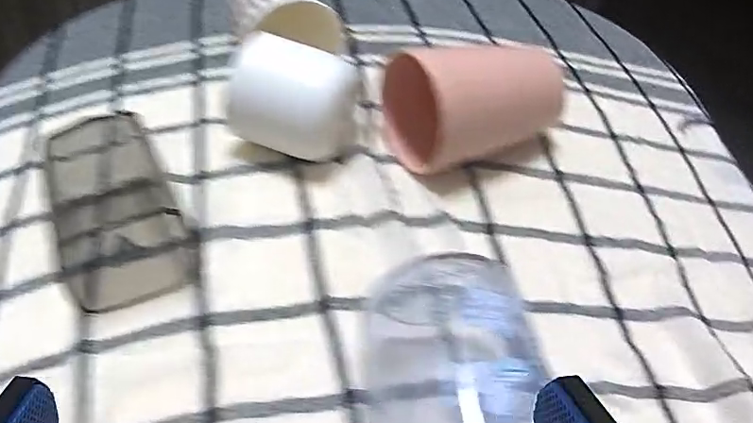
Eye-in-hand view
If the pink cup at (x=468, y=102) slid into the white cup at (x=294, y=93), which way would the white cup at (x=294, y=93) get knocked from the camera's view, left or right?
Left.
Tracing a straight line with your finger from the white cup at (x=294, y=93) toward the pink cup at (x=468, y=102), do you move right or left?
Right.
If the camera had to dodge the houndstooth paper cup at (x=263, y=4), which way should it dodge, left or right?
Right.
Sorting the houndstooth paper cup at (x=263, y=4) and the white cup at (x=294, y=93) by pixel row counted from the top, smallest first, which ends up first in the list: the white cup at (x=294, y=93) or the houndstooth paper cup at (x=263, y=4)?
The houndstooth paper cup.
